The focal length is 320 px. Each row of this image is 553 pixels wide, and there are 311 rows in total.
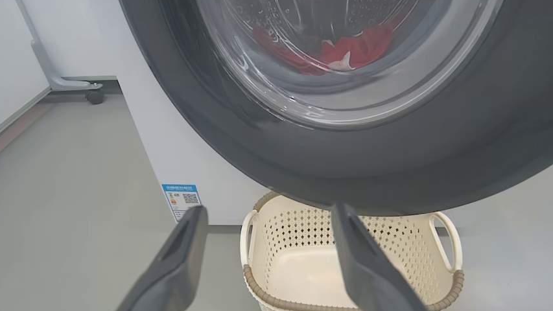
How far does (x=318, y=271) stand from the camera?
57.6cm

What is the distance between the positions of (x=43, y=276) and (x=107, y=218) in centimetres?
17.1

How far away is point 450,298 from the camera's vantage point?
1.251ft

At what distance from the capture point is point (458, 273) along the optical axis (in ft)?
1.31

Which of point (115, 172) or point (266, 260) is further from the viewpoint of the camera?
point (115, 172)

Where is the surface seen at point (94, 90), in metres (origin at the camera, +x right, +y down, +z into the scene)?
(-0.651, -0.233, 1.127)

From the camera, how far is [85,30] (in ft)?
3.31

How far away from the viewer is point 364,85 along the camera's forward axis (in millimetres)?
469

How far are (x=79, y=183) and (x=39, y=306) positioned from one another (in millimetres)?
355

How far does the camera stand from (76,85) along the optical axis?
1115 millimetres

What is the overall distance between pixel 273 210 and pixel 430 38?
1.120 feet

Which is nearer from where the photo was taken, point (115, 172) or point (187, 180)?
point (187, 180)

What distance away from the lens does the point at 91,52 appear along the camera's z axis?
1.05 meters

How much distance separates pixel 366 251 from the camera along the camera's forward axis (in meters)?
0.09

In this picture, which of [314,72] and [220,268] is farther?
[220,268]

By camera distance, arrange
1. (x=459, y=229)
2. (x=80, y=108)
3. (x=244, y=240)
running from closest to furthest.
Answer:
(x=244, y=240)
(x=459, y=229)
(x=80, y=108)

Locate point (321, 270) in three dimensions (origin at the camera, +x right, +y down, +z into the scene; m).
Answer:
(0.083, 0.213, 0.578)

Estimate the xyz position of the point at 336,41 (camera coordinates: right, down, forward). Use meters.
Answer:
(0.088, -0.167, 0.484)

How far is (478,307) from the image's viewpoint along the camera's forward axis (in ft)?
1.69

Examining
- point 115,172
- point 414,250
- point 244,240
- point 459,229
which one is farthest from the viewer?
point 115,172

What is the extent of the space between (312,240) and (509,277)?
0.35m

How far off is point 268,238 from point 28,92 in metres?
1.00

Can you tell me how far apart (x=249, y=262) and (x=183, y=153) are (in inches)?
8.74
